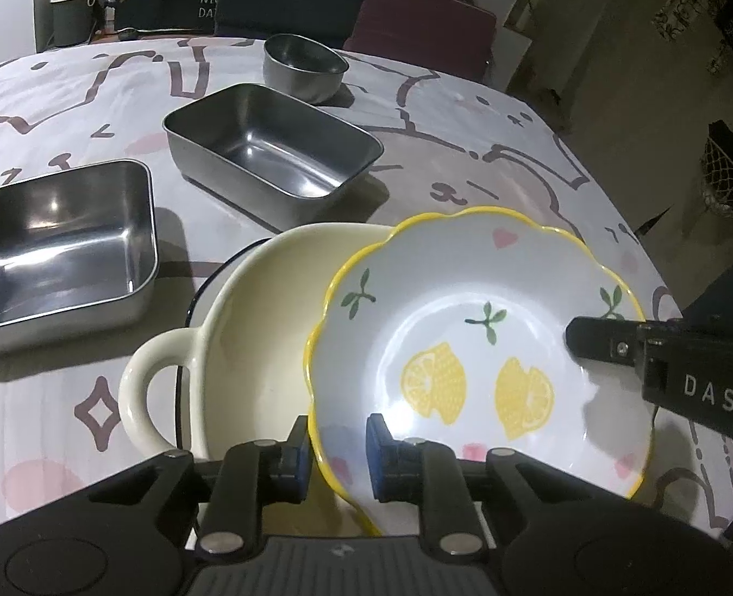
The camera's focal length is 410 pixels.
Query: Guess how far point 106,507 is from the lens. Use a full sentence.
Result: From the viewpoint of this photo, point 106,507 is 5.8 cm away.
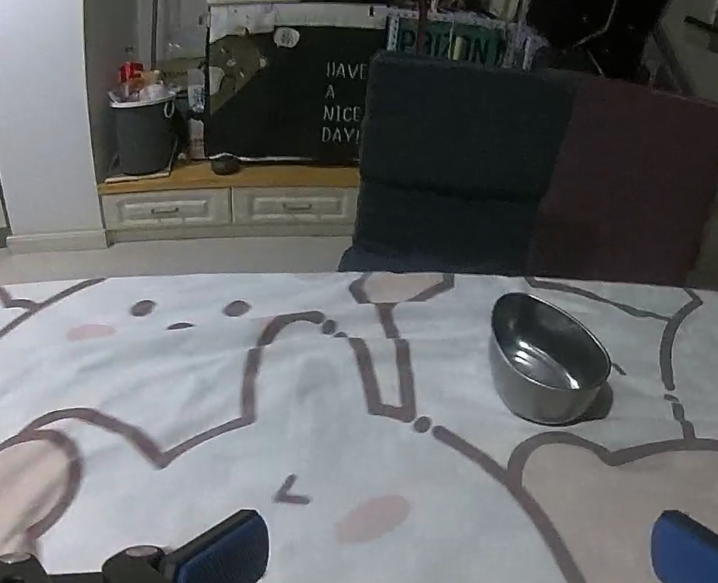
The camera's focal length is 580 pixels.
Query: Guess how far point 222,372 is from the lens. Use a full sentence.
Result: From the viewpoint of this photo, point 222,372 is 43.8 cm away.
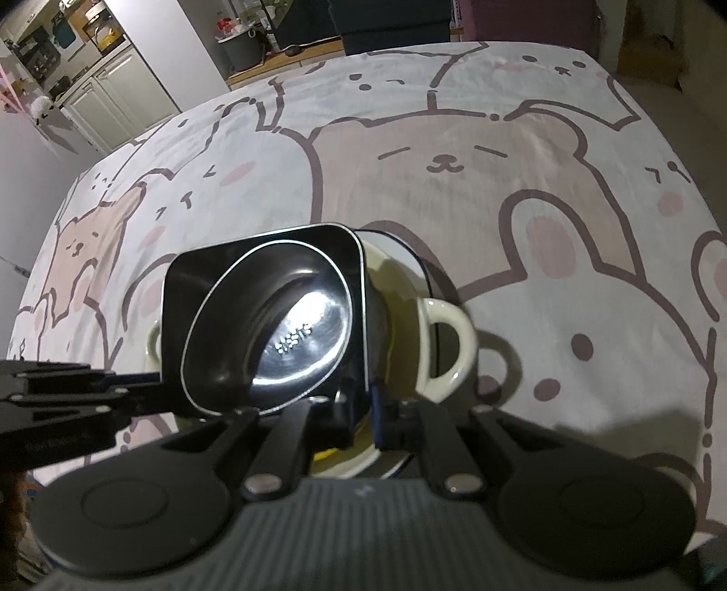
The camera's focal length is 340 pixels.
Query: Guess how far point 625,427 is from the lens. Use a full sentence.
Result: From the viewpoint of this photo, point 625,427 is 18.0 cm away.
